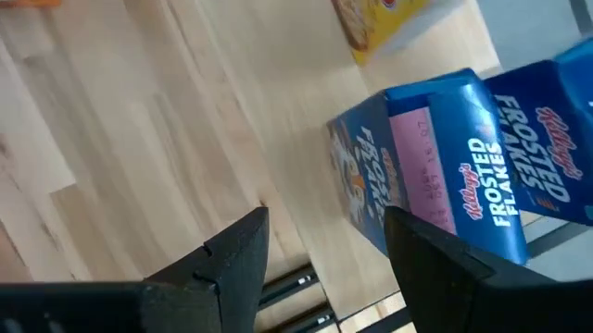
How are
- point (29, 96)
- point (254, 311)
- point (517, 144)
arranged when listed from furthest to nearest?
point (29, 96), point (517, 144), point (254, 311)

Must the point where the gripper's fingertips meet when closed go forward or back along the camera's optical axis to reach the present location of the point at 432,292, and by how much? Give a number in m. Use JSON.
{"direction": "back", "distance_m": 0.036}

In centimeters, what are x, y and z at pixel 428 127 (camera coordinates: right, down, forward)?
(4.0, -1.3, 9.6)

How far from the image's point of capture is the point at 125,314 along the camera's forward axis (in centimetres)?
3.6

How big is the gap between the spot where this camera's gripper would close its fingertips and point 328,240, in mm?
119

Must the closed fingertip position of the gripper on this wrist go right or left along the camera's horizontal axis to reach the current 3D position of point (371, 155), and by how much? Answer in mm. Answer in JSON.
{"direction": "right", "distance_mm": 19}

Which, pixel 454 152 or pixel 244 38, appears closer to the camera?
pixel 454 152

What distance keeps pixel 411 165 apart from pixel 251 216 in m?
0.055

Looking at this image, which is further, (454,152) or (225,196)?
(225,196)

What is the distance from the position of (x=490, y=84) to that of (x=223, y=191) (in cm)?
29.2

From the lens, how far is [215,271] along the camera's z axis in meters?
0.062

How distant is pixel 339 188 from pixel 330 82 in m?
0.077

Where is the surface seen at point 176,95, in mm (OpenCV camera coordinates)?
(-145, -82, 345)

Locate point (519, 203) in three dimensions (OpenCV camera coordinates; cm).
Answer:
(11.2, 1.9, 15.4)

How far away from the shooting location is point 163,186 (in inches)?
13.70

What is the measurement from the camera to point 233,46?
209mm

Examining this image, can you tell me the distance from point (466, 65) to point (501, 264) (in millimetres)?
209

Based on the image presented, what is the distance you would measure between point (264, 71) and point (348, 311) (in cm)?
18.8

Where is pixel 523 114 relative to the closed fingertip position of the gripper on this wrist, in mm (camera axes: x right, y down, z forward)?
(84, -41, 18)

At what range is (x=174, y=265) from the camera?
0.066m

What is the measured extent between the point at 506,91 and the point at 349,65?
0.111 metres

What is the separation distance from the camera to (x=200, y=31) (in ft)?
1.132

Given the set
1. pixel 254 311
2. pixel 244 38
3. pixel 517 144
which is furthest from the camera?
pixel 244 38

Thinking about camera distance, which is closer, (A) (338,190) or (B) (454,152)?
(B) (454,152)

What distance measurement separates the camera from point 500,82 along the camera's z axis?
130 millimetres

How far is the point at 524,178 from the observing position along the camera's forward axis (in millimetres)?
143

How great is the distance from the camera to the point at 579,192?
0.121 metres
